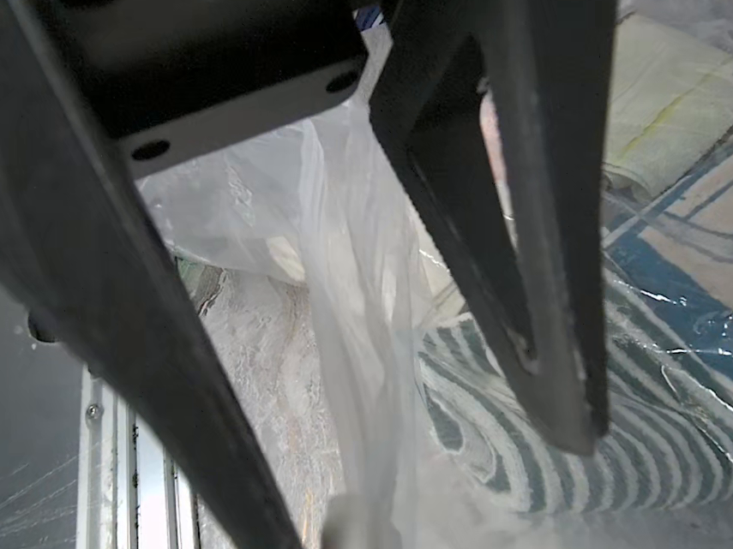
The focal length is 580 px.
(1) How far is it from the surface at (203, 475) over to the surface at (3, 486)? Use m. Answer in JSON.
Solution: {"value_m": 0.459}
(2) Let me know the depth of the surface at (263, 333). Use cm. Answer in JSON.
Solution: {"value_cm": 47.8}
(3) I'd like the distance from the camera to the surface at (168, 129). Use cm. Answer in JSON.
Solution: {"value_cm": 9.1}
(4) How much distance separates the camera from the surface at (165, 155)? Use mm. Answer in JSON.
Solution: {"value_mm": 99}
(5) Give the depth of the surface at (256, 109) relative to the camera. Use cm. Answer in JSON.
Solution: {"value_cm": 9.9}
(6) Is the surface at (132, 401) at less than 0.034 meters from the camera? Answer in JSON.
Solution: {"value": false}
